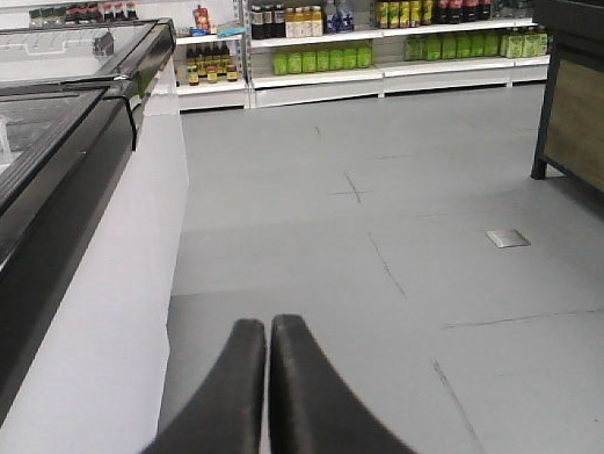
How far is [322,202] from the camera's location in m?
2.44

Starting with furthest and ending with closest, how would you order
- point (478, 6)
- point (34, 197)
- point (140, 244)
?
point (478, 6) > point (140, 244) > point (34, 197)

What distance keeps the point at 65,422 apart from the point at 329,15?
12.027ft

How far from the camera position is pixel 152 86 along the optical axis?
3.850 feet

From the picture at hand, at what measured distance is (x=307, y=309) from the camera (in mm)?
1751

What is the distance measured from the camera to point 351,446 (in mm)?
73

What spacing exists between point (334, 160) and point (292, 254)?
0.96 meters

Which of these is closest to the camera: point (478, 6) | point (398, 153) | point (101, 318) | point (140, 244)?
point (101, 318)

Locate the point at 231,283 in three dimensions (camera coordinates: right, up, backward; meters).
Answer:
(-0.235, -0.188, -1.887)

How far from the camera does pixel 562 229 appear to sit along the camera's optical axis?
2155mm

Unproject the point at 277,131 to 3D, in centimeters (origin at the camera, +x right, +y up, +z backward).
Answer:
(-14.4, 56.0, -334.9)

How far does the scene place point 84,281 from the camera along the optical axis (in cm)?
59.5

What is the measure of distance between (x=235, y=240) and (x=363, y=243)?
18.77 inches

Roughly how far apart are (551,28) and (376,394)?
162.2 cm

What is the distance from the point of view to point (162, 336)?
1057 millimetres

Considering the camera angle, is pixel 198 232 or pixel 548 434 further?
pixel 198 232

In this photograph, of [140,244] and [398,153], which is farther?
[398,153]

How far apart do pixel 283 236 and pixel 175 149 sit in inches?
28.58

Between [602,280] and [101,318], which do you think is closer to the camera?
[101,318]

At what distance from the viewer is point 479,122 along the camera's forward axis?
10.977 ft

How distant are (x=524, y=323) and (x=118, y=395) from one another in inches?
50.37

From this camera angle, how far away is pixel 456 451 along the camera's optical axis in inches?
50.14

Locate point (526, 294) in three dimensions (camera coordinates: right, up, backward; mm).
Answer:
(676, -202, -1788)
